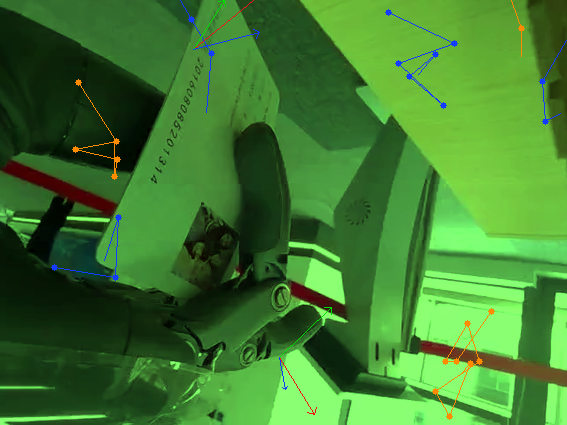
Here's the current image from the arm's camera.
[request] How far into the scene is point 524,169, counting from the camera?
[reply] 0.337 metres
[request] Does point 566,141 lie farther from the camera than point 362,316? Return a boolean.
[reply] false
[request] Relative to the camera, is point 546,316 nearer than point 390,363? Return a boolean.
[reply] false
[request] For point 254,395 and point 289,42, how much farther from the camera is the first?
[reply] 1.693 metres
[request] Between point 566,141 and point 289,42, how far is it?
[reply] 1.362 metres
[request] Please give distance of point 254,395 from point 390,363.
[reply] 2.189 metres
